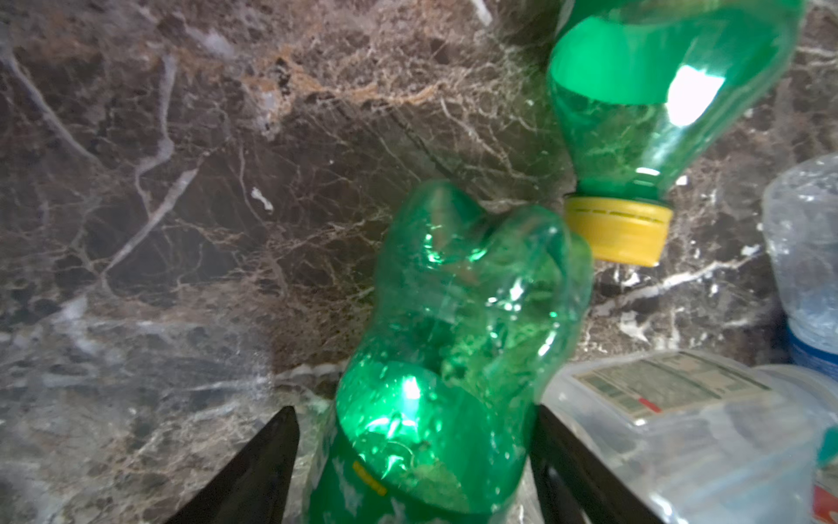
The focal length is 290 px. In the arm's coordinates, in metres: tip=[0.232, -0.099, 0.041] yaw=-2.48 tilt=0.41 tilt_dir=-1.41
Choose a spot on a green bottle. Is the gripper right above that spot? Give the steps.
Green bottle: at (659, 71)
Spot straight below the gripper: (408, 423)
Offset right in the image ~ 0.066 m
Offset up in the image ~ 0.098 m
Image right, in the arm's axes = (cos(yaw), sin(yaw)) = (cos(-2.48), sin(-2.48)) = (-0.789, -0.614)
Image up, in the arm's axes = (-sin(yaw), cos(yaw)) = (0.614, -0.789)
Move = offset right * image right + offset up * image up = 0.066 * (-0.789, -0.614) + 0.098 * (0.614, -0.789) = (0.008, -0.118) m
Target = tip + move = (0.232, -0.099) + (0.008, -0.118) = (0.240, -0.217) m
Distance to move = sqrt(0.008**2 + (-0.118)**2) = 0.118 m
Lined up (within 0.02 m)? 0.118 >= 0.02, so no
